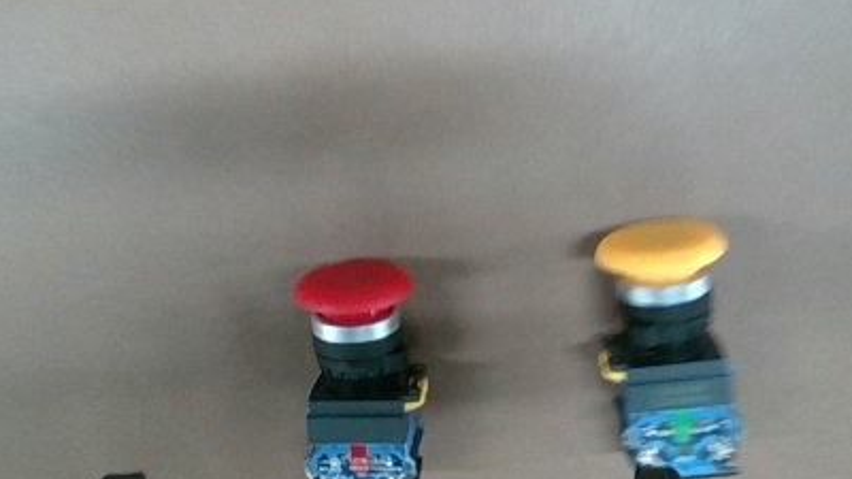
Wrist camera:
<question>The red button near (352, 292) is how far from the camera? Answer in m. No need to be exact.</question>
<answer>Looks like 0.26 meters.</answer>
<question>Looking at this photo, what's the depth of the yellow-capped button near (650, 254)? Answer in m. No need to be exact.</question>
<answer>Roughly 0.24 meters.</answer>
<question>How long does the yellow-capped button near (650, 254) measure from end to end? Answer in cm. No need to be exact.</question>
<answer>Best guess, 4 centimeters.</answer>
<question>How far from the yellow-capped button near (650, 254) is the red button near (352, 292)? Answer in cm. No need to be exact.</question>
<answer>About 9 centimeters, straight-line.</answer>
